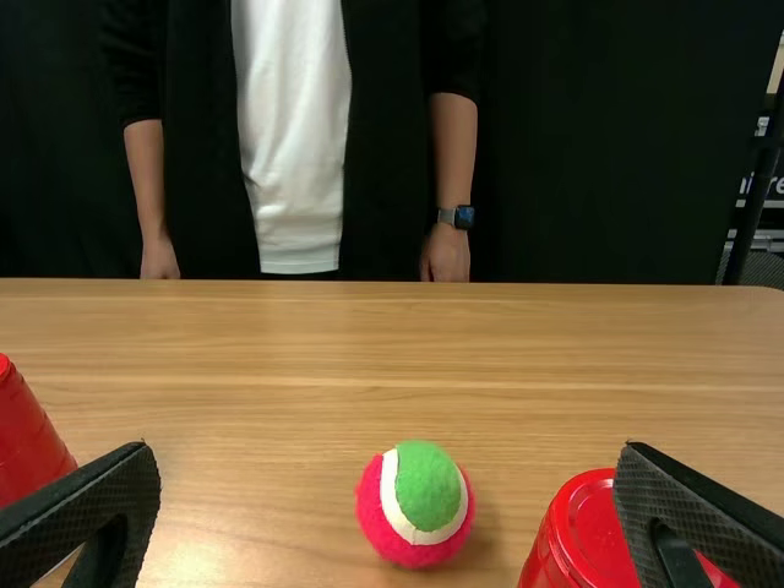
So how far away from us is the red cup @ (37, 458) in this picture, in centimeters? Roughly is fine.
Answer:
The red cup @ (37, 458) sits about 27 centimeters away.
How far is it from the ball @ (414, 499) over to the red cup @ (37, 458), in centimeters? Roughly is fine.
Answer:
Straight line: 21 centimeters.
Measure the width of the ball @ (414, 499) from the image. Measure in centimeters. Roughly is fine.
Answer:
Best guess: 6 centimeters.
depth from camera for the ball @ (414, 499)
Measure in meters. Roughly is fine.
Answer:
The camera is 0.24 meters from the ball @ (414, 499).
